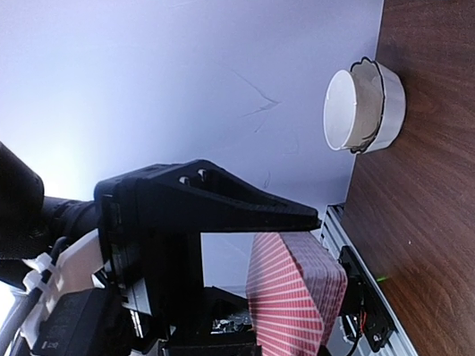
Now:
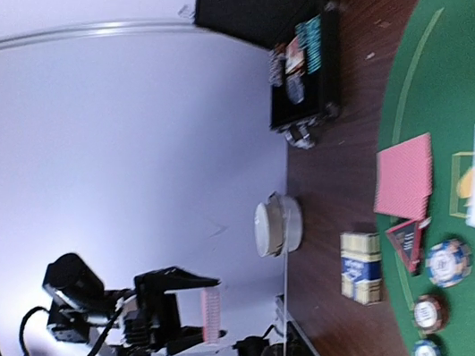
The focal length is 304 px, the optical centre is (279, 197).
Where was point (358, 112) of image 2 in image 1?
out of view
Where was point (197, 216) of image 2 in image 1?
[237, 82]
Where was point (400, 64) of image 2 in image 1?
out of view
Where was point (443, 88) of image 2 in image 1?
out of view
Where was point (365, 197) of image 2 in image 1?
out of view
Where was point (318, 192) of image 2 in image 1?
[452, 66]
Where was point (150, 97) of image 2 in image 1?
out of view
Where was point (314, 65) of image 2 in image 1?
out of view
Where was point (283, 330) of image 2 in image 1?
[331, 252]
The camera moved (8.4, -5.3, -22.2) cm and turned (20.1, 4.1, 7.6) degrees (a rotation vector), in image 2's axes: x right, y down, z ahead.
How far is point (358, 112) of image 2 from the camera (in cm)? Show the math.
In image 1: out of view, so can't triangulate
Depth ≈ 40.3 cm
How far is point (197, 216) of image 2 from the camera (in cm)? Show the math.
In image 1: (237, 82)
Lens distortion: too large to triangulate
Depth ≈ 74.1 cm
